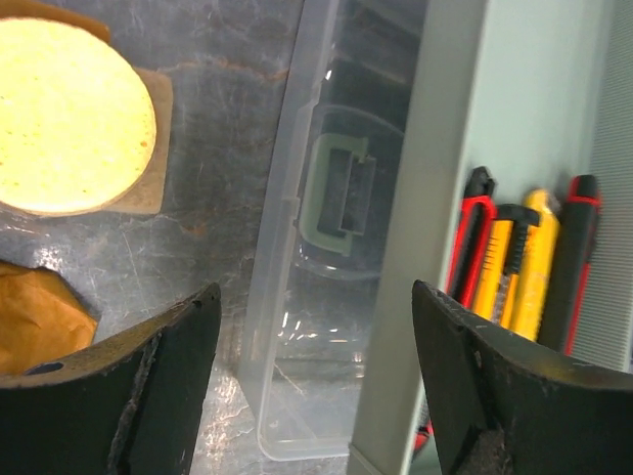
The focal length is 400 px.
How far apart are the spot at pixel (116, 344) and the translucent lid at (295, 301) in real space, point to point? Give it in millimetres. 306
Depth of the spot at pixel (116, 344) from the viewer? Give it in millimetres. 90
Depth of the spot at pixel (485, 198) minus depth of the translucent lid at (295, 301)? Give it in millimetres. -178
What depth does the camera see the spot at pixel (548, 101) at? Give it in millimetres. 260
